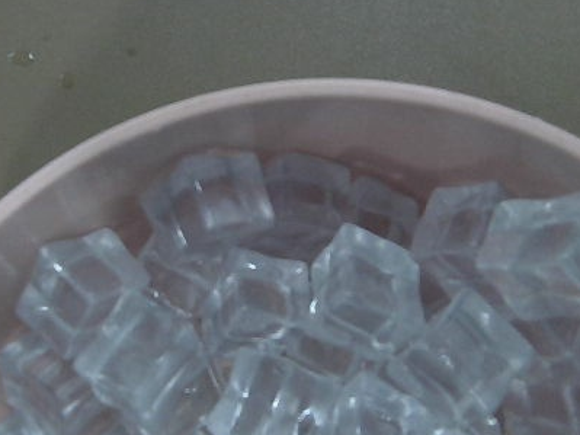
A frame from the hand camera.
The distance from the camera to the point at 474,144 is 6 inches.
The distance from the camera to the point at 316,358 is 7 inches.
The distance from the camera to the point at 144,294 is 7 inches.
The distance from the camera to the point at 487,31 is 9 inches.
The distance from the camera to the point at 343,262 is 7 inches.
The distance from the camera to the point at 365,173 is 7 inches.
